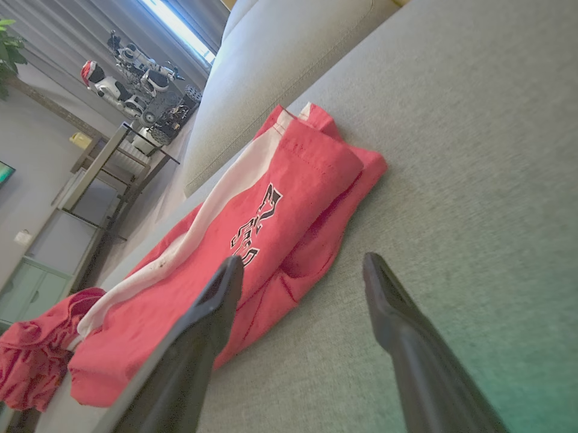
How far back is the low TV cabinet at pixel (34, 277) relative to point (197, 276), as seen by the camera? Answer in a sentence.
Answer: The low TV cabinet at pixel (34, 277) sits 66.8 in further back.
Does point (312, 367) lie farther from the camera than point (60, 75)?
Answer: No.
What's the straight distance from the low TV cabinet at pixel (34, 277) over to point (175, 390)? Tell me briefly.
Answer: Around 99.1 in.
Distance from camera: which is greater, point (377, 293) or point (127, 364)? Answer in a sentence.
Answer: Point (127, 364) is further.
What depth would a depth sensor at the camera report for point (175, 390)? Answer in a sentence.
Answer: The camera is 2.3 in from point (175, 390).
